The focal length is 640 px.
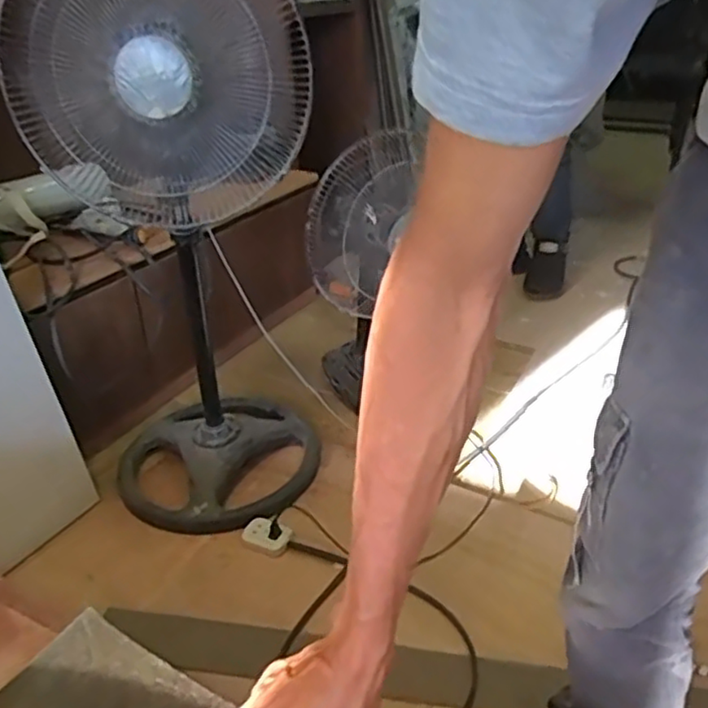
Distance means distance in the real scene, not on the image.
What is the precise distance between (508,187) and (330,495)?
3.440 ft

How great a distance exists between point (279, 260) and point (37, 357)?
941 mm

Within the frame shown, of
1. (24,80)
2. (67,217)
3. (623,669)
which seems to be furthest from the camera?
(67,217)

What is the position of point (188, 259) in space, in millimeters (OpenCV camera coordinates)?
(-372, -213, 1444)

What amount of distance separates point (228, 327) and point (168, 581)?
0.845 metres

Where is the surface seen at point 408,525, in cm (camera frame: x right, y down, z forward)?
(3.4, 10.5, 39.4)

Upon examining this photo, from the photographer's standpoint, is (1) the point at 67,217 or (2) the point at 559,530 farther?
(1) the point at 67,217

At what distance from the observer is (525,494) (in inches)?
52.14

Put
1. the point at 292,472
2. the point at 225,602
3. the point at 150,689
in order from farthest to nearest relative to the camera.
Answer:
the point at 292,472 > the point at 225,602 > the point at 150,689

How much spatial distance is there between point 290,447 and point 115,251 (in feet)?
1.862

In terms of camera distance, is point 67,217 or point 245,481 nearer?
point 245,481

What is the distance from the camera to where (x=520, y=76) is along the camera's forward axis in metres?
0.253

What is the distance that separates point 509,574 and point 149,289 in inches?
36.77

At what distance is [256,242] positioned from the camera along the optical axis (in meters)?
1.898

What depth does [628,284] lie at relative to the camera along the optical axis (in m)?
2.192

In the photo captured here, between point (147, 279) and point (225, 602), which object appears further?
point (147, 279)

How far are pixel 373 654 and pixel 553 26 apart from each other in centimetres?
36.0

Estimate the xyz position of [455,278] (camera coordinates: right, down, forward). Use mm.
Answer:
(56, -42, 357)

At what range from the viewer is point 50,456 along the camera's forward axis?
4.043 feet

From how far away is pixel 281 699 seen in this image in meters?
0.423

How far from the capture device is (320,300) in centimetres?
208.3

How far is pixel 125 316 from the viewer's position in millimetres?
1342

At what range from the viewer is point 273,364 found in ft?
6.188
